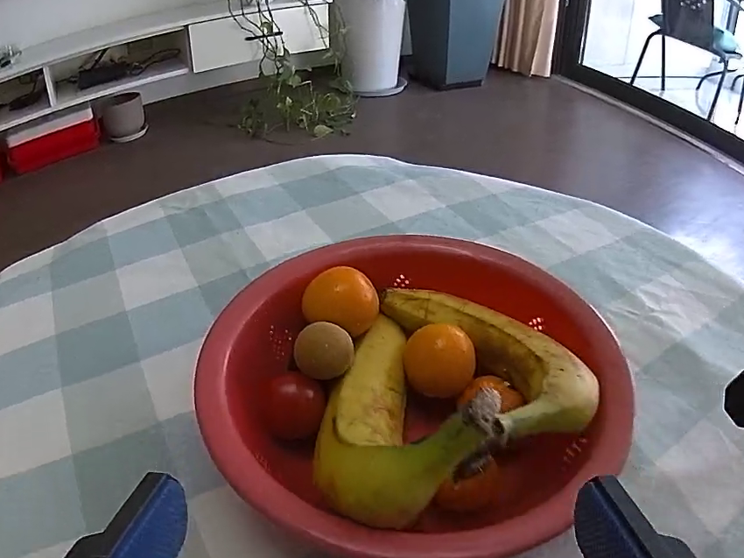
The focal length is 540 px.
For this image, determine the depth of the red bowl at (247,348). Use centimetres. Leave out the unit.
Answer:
24.9
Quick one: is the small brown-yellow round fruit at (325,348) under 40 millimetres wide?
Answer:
Yes
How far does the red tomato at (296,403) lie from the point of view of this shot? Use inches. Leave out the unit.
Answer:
9.5
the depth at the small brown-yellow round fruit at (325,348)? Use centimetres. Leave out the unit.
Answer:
24.1
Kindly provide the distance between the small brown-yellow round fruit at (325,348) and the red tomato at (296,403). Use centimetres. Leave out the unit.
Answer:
2.8
